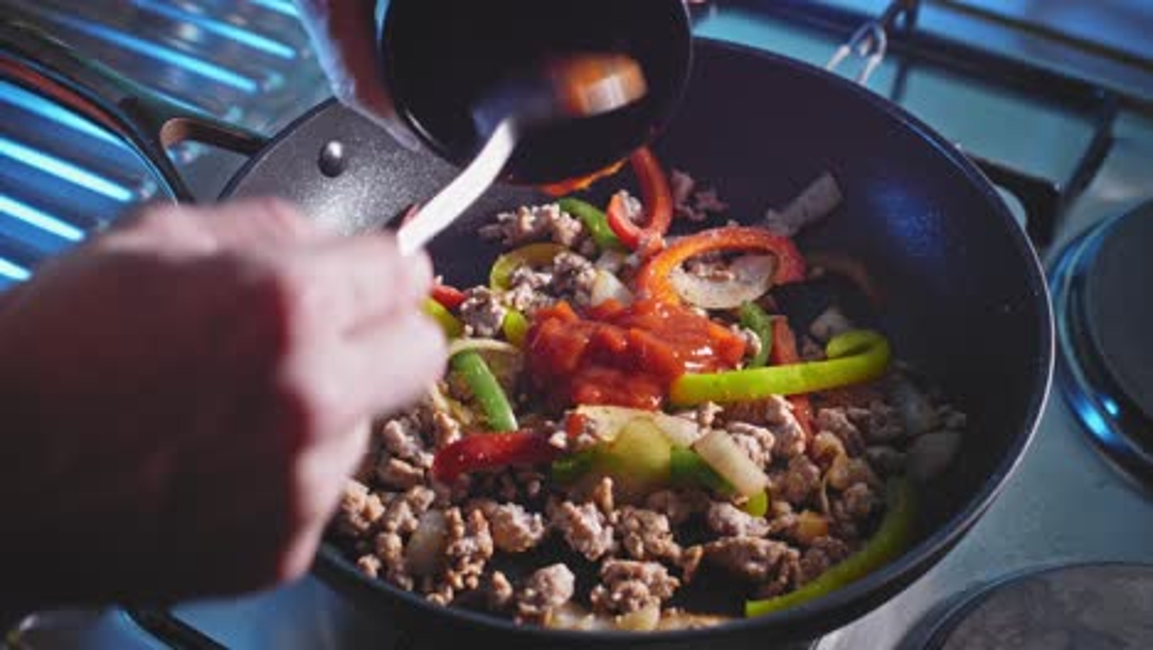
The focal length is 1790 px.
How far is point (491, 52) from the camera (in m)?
0.519
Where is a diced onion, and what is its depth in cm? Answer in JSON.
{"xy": [732, 289], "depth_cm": 58.8}
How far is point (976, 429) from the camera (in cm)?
54.0
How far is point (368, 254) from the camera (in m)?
0.372
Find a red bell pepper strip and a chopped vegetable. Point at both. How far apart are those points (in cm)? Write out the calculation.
Red bell pepper strip: pixel (718, 242), depth: about 59.5 cm
Chopped vegetable: pixel (789, 377), depth: about 54.9 cm
Gap in the image plane: about 4.7 cm
Depth gap = 59.5 - 54.9 = 4.6 cm
Straight-line distance = sqrt(gap in the image plane^2 + depth gap^2) = sqrt(4.7^2 + 4.6^2) = 6.6 cm
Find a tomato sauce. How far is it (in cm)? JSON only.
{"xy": [624, 353], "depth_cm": 55.0}
